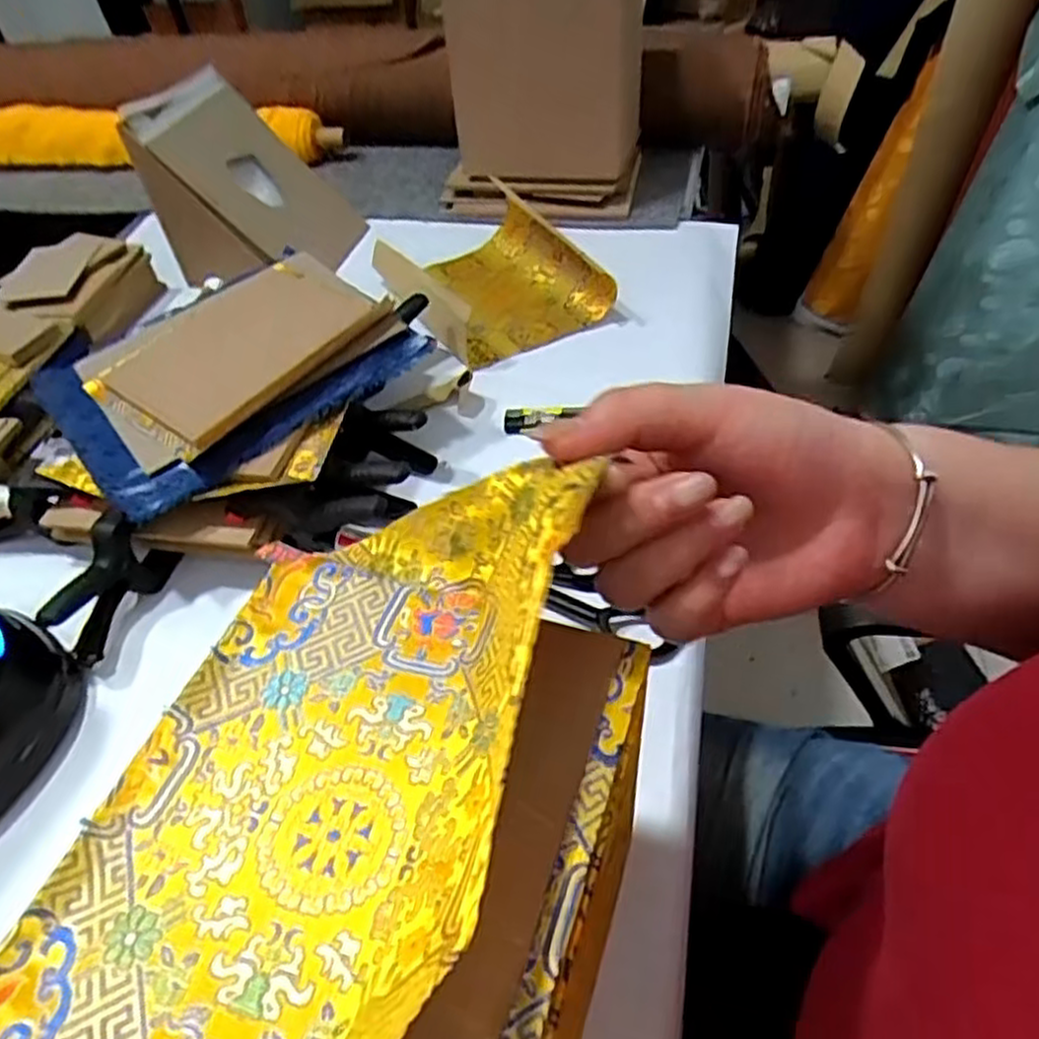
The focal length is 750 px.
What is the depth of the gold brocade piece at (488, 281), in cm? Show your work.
Opposite edges: (374, 246), (617, 298)
Real size ~ 23.8 cm
Size in pixels = sqrt((617 - 374)**2 + (298 - 246)**2) = 249 px
Depth = focal length * real size / size in pixels = 750 * 23.8 / 249 = 71.7 cm
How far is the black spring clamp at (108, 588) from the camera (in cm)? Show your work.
Opposite edges: (162, 550), (82, 667)
Real size ~ 9.1 cm
Size in pixels = sqrt((162 - 82)**2 + (667 - 550)**2) = 142 px
Depth = focal length * real size / size in pixels = 750 * 9.1 / 142 = 48.1 cm
